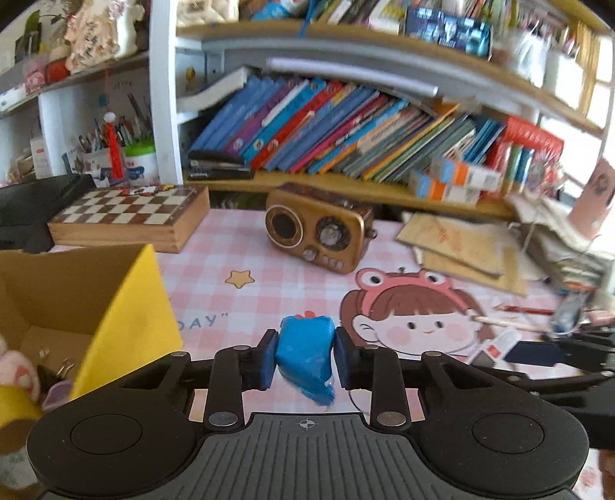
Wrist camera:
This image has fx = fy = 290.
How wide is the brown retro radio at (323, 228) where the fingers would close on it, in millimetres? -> Probably around 91 millimetres.
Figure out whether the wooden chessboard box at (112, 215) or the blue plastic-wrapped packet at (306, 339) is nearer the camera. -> The blue plastic-wrapped packet, it seems.
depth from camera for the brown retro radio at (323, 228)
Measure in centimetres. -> It's roughly 33.8 centimetres from the lens.
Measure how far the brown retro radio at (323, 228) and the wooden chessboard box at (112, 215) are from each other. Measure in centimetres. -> They're about 32.5 centimetres apart.
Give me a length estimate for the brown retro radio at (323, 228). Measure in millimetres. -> close to 136 millimetres
